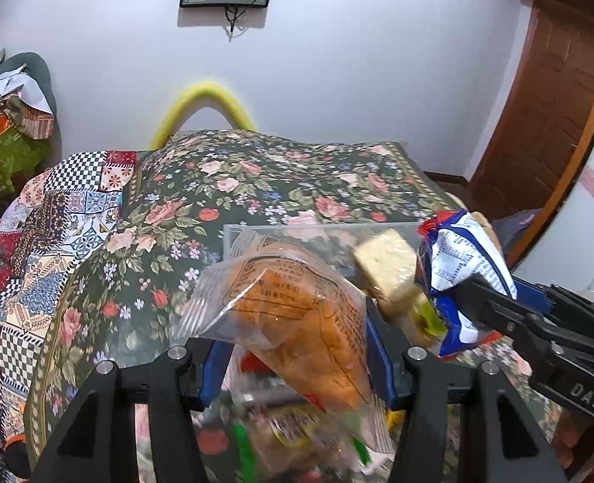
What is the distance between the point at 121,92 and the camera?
0.913 m

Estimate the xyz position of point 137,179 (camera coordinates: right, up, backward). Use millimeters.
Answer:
(-387, 148, -535)

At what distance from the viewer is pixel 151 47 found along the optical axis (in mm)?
816

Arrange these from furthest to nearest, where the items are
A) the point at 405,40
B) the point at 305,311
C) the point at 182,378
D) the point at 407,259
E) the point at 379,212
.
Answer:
the point at 405,40 > the point at 379,212 > the point at 407,259 > the point at 305,311 > the point at 182,378

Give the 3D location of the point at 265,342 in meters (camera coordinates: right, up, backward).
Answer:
(-0.011, -0.036, -0.087)

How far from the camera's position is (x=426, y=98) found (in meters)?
1.350

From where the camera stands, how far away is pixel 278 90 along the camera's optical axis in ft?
3.849

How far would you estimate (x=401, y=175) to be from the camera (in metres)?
0.540

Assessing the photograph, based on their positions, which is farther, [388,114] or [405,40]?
[388,114]

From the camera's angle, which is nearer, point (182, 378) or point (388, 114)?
point (182, 378)

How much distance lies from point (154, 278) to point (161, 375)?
0.752 feet

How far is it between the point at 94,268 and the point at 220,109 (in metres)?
1.147

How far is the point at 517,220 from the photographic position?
1.244 m

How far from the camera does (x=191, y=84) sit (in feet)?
3.351

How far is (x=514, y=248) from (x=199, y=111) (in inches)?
69.99

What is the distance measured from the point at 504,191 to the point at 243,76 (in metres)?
2.011

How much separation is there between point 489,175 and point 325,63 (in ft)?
5.233

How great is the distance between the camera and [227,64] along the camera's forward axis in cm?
100.3

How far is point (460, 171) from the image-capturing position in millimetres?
1920

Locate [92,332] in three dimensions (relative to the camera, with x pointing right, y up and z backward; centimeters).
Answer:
(-22.4, -10.1, -20.6)

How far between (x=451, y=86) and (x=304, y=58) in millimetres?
1043

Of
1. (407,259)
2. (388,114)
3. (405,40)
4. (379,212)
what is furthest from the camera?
(388,114)

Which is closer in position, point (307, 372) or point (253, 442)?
point (307, 372)
